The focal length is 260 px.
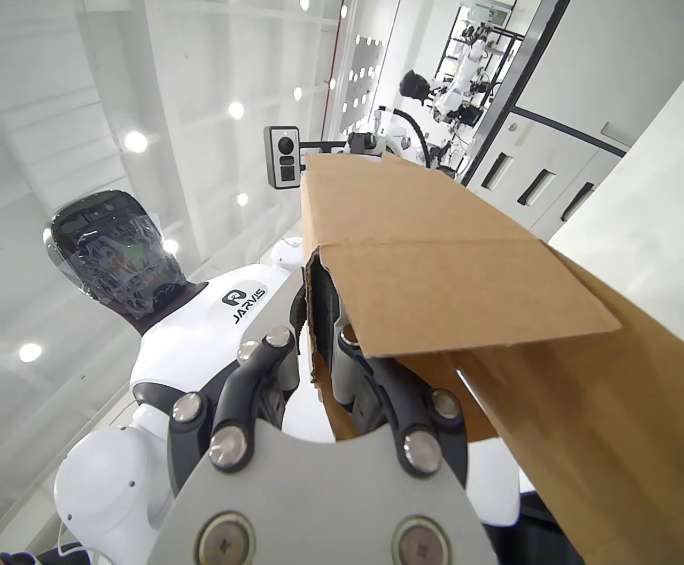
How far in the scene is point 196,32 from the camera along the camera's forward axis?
295.3 centimetres

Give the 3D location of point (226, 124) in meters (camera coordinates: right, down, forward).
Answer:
(-1.577, -2.295, 3.837)

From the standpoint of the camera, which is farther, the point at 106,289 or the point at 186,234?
the point at 186,234

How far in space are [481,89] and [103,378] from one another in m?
6.434

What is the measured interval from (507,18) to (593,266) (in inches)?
266.12

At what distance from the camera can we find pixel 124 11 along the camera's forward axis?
7.342 ft

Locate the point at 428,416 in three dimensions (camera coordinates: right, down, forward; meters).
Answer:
(0.026, 0.037, 0.065)

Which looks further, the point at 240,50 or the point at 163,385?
the point at 240,50

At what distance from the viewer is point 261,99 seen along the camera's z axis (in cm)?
427.3

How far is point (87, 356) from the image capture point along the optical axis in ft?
10.384

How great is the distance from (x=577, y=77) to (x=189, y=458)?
100.2cm

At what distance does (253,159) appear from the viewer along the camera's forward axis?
4564mm

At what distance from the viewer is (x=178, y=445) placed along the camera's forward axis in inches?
2.41

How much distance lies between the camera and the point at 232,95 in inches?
147.57

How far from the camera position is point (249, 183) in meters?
4.698

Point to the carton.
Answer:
(428, 278)

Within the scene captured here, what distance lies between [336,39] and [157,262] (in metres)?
6.920

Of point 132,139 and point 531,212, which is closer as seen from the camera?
point 531,212
